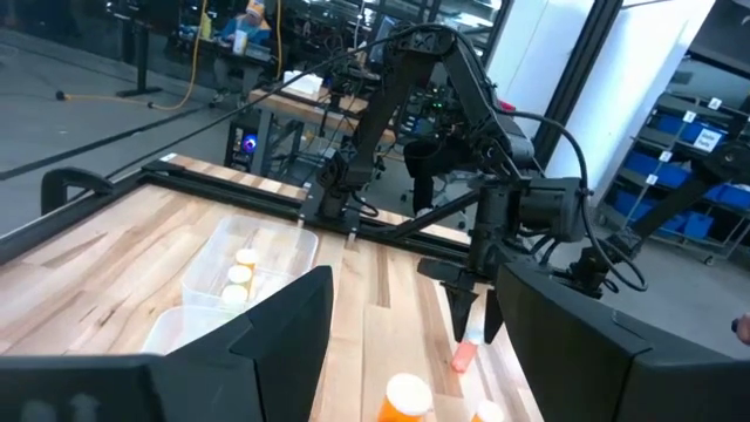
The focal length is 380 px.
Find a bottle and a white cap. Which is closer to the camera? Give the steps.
Bottle: pixel (464, 355), depth ≈ 52.7 cm
White cap: pixel (407, 390), depth ≈ 38.2 cm
Depths: 38.2 < 52.7
Closer: white cap
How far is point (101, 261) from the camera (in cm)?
50.5
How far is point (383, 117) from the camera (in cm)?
68.4
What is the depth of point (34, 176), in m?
2.23
